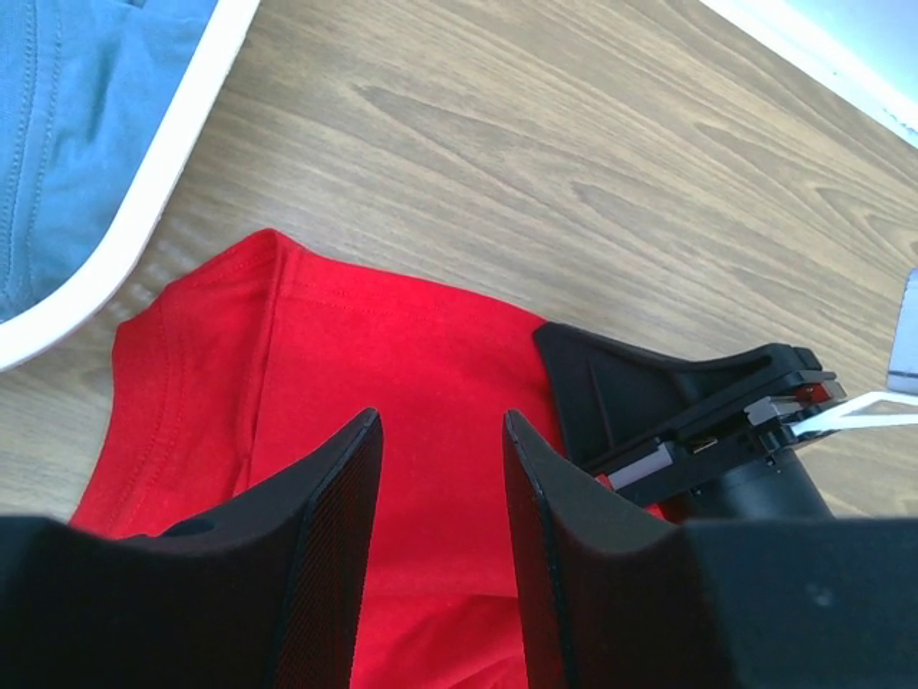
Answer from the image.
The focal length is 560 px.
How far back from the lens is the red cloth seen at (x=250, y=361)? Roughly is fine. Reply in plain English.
Maybe 25cm.
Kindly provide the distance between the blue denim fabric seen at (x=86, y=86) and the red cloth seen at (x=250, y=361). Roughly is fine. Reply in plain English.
12cm
